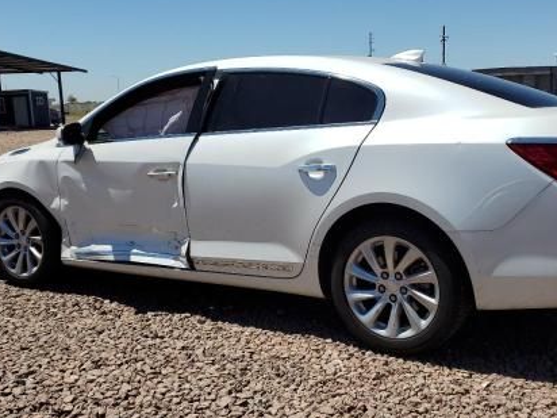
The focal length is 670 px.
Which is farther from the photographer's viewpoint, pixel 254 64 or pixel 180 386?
pixel 254 64

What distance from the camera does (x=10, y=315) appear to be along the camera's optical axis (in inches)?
175

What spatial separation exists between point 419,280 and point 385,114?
87 centimetres

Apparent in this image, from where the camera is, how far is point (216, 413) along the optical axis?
9.72 ft

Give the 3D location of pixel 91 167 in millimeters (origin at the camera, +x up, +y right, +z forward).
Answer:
(279, -1243, 4620)

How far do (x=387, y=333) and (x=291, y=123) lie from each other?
1278 mm

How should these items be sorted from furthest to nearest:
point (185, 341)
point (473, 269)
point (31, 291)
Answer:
point (31, 291)
point (185, 341)
point (473, 269)

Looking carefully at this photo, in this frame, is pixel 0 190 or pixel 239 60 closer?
pixel 239 60

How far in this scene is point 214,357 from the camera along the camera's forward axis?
359 centimetres

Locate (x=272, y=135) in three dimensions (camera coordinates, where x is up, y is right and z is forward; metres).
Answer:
(0.41, -0.03, 3.81)

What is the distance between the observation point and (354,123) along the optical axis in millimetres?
3553

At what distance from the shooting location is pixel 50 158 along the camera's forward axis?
16.0 feet

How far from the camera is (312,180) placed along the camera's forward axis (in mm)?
3564

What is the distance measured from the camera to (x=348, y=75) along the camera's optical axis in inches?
146

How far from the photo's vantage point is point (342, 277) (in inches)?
138

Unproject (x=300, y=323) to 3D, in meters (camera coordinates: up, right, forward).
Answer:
(-0.69, 0.14, 4.07)

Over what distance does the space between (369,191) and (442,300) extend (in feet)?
2.11

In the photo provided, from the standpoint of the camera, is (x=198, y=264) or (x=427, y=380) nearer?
(x=427, y=380)

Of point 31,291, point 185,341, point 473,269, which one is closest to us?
point 473,269

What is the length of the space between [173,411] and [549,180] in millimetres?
1960

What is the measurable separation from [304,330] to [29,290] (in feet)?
7.34

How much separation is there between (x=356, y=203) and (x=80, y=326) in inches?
76.0

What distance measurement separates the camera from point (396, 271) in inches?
132
